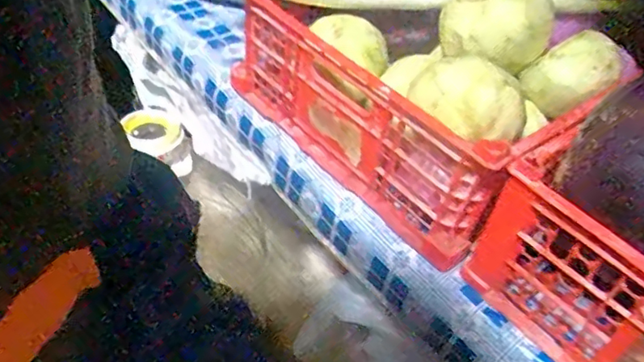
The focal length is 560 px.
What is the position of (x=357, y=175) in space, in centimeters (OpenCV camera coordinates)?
(3.6, -0.5, 59.4)

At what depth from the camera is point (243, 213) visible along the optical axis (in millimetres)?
1018

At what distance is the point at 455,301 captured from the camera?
1.714ft

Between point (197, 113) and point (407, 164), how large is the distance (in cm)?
36.5

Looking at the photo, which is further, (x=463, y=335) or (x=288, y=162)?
(x=288, y=162)

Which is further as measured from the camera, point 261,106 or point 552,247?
point 261,106

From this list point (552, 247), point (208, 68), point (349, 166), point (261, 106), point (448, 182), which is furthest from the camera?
point (208, 68)

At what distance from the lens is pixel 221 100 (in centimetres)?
72.5

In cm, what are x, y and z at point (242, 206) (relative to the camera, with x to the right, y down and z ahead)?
(-14.6, 4.6, 101.1)

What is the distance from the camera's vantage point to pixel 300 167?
63.5 cm

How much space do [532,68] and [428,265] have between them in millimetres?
217

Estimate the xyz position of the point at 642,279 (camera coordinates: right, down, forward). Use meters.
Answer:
(0.217, 0.068, 0.390)

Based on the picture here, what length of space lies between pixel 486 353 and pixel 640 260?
171 millimetres

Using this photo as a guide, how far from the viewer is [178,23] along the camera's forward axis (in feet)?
2.612

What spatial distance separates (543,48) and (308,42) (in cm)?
22.2

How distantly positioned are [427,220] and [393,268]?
62 mm

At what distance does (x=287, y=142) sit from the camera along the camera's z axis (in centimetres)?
65.2

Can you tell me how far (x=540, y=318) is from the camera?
19.26 inches

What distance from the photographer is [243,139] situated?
2.354ft

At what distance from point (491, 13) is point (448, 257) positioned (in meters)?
0.244

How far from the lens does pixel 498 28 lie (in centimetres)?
57.0

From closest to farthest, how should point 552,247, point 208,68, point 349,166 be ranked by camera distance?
point 552,247
point 349,166
point 208,68
